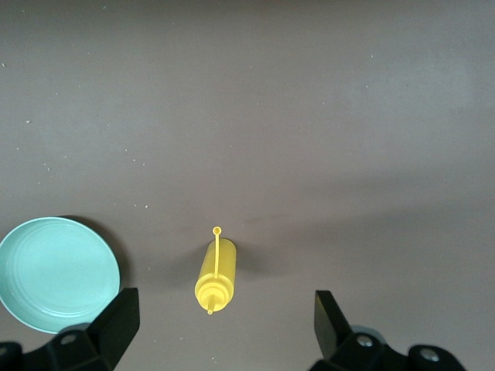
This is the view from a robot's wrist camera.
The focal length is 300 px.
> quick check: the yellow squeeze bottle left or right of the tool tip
Left
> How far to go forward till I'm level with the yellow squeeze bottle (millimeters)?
About 177 mm
